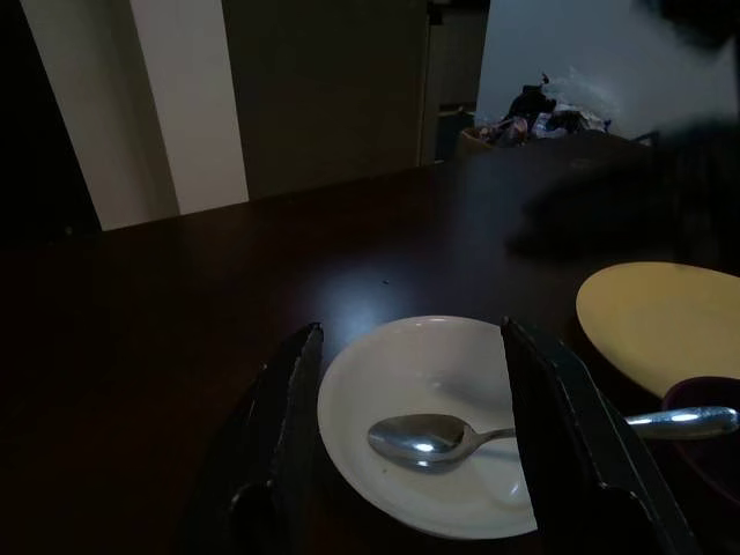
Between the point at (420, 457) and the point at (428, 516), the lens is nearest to the point at (428, 516).
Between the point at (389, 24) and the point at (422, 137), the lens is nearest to the point at (389, 24).
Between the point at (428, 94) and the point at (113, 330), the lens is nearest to the point at (113, 330).
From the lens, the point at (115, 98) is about 101cm away.
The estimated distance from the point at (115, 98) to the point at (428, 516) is 109cm.
